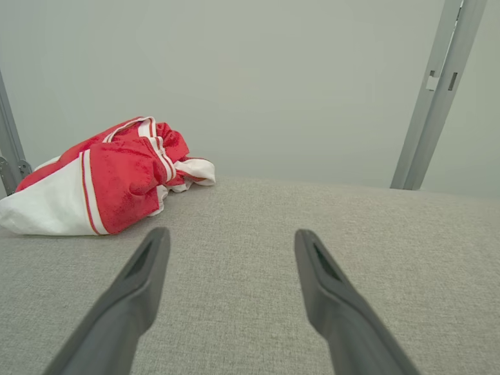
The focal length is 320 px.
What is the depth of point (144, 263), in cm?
9.0
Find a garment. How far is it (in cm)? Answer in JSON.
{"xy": [96, 189], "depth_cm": 30.8}
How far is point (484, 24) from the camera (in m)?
0.562
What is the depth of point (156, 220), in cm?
35.9
